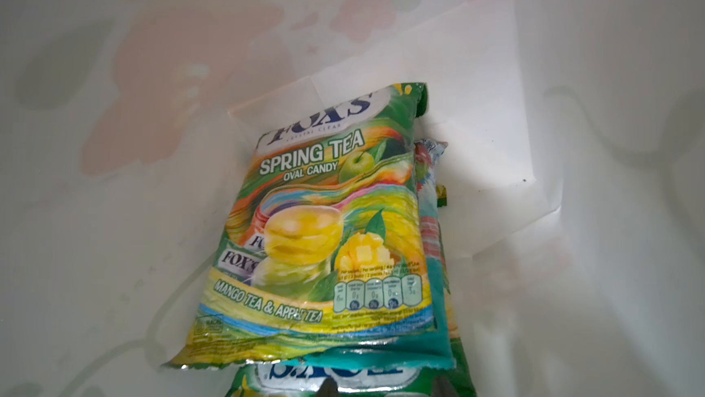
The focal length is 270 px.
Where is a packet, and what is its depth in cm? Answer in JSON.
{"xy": [319, 278], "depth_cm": 14.0}
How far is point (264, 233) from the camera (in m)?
0.162
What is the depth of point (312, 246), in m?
0.149
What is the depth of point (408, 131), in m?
0.161
